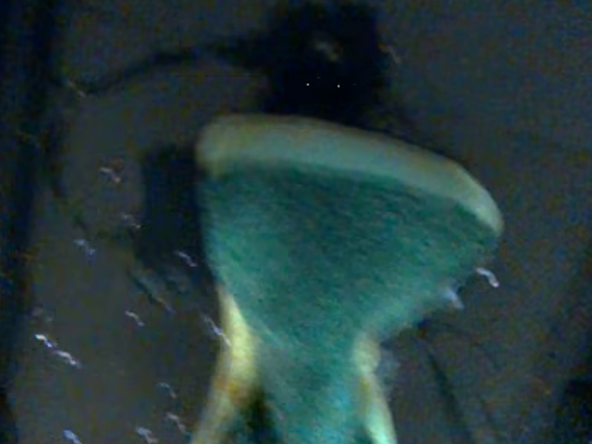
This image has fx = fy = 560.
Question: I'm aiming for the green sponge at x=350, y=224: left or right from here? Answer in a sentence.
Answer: Compared with the jaws, the green sponge at x=350, y=224 is off to the right.

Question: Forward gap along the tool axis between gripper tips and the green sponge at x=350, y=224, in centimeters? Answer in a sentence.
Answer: The forward distance from the fingertips along the gripper's axis to the green sponge at x=350, y=224 is 2.0 cm.

